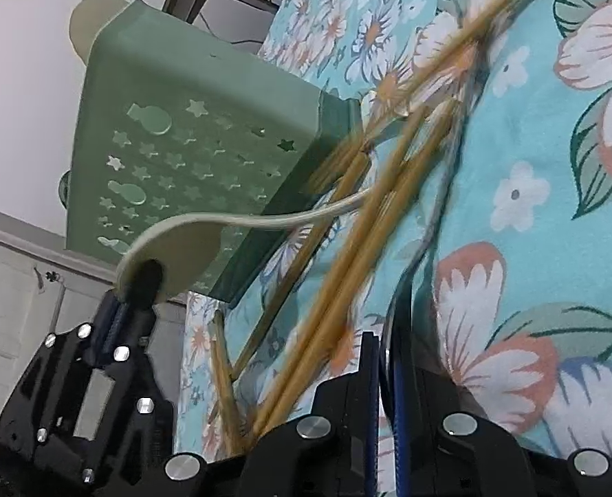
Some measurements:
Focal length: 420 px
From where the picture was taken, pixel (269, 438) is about 7.8 centimeters away.
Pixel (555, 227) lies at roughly 8.7 centimeters from the camera.
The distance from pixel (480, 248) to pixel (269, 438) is 7.4 centimeters.
